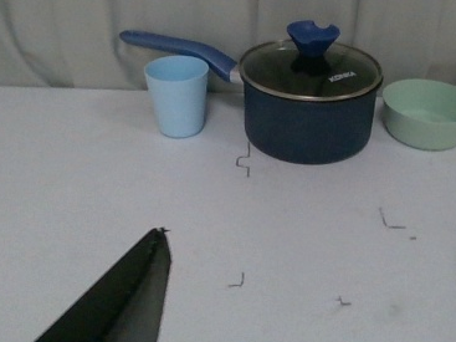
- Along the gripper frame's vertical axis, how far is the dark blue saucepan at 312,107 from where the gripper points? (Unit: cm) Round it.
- down by 17 centimetres
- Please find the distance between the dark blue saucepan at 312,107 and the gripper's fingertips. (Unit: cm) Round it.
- 43 centimetres
